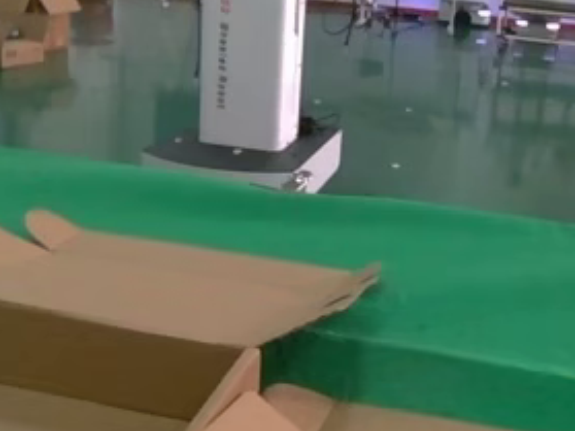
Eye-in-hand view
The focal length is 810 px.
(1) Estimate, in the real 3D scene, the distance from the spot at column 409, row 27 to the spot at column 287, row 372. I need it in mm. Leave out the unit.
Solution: 5909
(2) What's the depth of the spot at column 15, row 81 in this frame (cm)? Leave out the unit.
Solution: 452.3
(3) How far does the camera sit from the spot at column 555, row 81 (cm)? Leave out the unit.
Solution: 489.9
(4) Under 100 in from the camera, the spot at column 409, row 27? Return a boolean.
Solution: False
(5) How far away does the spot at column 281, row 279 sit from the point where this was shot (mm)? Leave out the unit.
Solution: 647
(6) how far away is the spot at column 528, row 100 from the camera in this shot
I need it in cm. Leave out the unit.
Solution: 445.8
